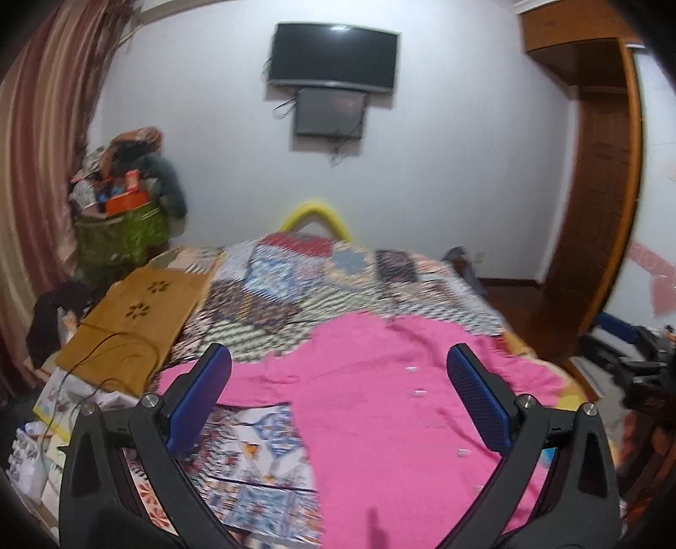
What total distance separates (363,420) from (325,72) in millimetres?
1575

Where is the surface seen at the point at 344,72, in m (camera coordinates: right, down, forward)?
(0.027, -1.136, 1.156)

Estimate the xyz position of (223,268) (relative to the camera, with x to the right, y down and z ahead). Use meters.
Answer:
(-0.356, -0.012, 0.741)

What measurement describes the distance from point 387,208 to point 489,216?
0.84m

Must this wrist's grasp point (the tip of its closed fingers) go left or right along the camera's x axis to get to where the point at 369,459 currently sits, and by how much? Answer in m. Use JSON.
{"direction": "right", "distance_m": 0.035}

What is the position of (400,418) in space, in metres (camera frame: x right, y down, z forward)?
(0.083, 0.198, 0.306)

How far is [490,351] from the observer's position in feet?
1.37

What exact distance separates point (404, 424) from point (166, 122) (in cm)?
191.9

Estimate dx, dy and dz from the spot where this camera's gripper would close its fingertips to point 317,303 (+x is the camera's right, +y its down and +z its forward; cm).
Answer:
(-5.6, 4.4, 53.3)

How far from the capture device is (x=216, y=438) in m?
0.29

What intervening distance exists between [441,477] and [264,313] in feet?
1.77

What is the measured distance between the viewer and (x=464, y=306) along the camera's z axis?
2.060ft

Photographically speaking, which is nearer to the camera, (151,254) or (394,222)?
(151,254)

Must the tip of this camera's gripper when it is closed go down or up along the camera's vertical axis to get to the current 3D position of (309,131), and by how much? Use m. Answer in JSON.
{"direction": "up", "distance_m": 0.829}

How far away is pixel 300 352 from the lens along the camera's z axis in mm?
451

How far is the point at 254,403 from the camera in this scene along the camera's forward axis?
0.35 metres

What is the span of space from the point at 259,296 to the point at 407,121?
1.38m

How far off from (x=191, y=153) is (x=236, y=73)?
22.81 inches

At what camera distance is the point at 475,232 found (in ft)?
5.79

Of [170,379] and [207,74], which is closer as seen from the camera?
[170,379]

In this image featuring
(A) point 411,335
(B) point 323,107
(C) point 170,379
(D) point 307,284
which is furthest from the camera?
(B) point 323,107

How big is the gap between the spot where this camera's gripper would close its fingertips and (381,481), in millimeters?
216

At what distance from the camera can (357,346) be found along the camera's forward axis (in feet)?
1.47

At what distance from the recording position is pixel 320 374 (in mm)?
394

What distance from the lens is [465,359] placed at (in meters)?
0.10

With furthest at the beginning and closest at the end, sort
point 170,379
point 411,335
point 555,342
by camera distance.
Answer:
point 555,342 > point 411,335 > point 170,379

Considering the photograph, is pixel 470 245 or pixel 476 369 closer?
pixel 476 369
